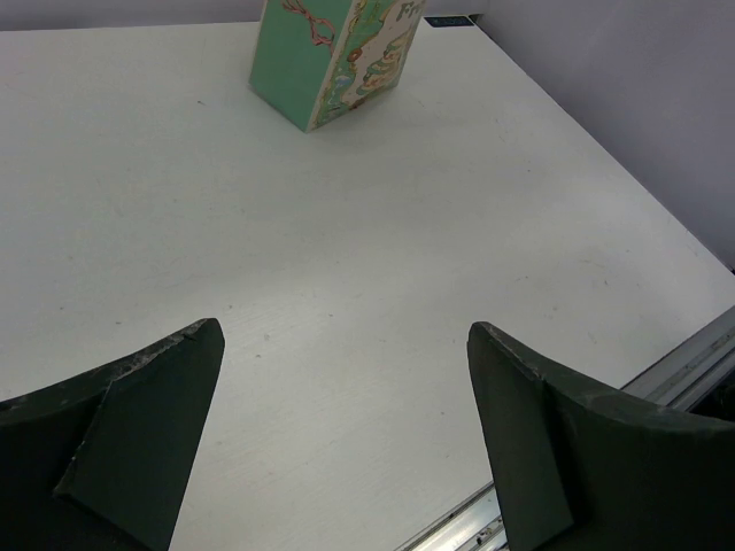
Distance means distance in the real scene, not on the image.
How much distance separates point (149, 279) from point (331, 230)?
0.192 m

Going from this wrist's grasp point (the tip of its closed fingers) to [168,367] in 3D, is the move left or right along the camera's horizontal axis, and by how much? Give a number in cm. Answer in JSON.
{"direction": "left", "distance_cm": 4.1}

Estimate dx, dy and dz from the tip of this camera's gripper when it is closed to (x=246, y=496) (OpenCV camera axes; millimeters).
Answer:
(-80, 147, 189)

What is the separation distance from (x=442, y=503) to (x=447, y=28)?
2.665ft

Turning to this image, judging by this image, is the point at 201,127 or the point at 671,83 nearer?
the point at 201,127

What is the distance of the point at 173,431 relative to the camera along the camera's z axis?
0.114 m

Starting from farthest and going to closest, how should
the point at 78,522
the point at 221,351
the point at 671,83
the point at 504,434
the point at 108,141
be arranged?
the point at 671,83
the point at 108,141
the point at 221,351
the point at 504,434
the point at 78,522

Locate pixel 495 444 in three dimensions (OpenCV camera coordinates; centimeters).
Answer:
(3.6, 4.4, 12.0)

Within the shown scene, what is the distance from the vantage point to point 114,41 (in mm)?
580

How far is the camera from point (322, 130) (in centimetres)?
58.8

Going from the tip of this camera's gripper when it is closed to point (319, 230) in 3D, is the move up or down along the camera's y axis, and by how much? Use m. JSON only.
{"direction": "up", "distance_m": 0.071}

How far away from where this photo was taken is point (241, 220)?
18.78 inches

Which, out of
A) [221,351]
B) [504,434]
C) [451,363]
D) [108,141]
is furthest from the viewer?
[108,141]

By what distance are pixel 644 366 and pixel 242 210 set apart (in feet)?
1.583

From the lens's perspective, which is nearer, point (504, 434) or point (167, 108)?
point (504, 434)

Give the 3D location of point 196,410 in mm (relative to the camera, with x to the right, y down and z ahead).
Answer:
(-47, 38, 130)

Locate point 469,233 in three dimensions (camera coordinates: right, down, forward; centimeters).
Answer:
(13.5, -5.7, 55.3)

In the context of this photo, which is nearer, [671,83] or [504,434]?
[504,434]

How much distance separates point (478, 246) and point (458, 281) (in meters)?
0.066

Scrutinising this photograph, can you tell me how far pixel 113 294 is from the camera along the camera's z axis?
0.398 m

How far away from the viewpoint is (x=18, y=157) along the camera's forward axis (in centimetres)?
45.0

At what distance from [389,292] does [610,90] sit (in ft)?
1.955

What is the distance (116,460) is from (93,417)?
0.044 ft

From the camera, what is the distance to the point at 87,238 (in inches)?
16.60

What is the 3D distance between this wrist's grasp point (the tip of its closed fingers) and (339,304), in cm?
30.2

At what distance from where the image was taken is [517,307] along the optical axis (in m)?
0.508

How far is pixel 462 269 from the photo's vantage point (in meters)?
0.518
